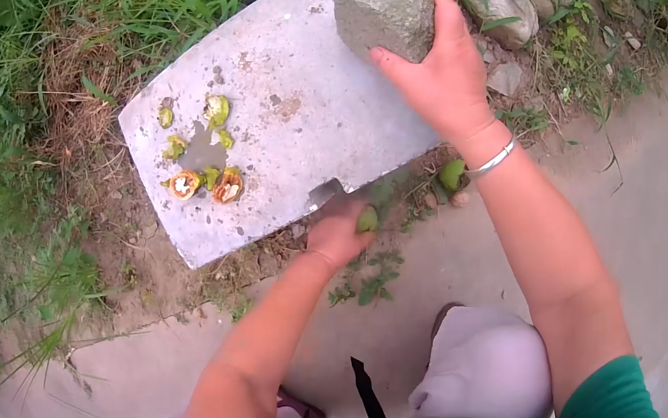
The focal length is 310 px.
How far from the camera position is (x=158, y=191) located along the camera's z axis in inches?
14.38

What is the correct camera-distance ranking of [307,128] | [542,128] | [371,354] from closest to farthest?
[307,128] → [542,128] → [371,354]

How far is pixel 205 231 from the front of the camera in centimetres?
36.3

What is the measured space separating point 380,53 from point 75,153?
0.753 meters

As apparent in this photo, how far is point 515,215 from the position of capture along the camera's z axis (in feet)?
0.763

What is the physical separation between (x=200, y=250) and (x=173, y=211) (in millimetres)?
62

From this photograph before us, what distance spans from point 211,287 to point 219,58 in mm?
465

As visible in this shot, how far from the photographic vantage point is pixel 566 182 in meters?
0.502

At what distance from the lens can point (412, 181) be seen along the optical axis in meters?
0.529

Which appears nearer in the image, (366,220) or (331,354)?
(366,220)

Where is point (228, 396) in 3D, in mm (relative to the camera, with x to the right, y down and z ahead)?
(-87, 164, 223)

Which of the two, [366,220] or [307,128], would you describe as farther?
[366,220]

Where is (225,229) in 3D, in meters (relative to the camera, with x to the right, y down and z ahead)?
(-0.130, 0.025, 0.359)

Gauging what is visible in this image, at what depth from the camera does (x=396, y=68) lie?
231 mm

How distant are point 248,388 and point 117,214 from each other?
57.7cm

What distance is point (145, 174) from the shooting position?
1.187ft

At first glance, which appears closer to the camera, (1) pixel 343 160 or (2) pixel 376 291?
(1) pixel 343 160

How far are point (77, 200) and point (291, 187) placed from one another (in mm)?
633

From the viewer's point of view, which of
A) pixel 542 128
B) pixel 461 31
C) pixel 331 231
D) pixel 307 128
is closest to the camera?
pixel 461 31

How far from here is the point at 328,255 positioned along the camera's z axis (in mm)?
402

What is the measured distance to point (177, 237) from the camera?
1.225 feet

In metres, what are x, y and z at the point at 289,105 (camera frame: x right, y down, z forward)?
(-0.047, -0.112, 0.322)

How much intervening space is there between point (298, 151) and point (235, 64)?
5.15 inches
